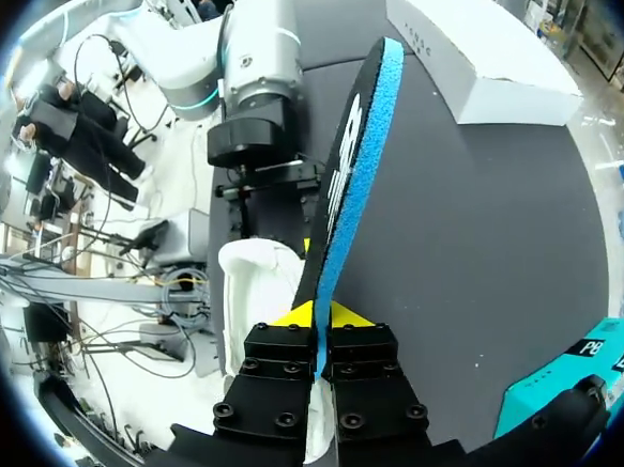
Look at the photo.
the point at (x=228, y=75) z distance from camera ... 19.9 cm
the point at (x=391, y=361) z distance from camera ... 7.1 cm
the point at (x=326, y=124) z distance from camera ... 30.7 cm
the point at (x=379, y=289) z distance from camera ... 24.7 cm
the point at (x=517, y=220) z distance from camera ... 20.8 cm
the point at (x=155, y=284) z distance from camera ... 85.2 cm
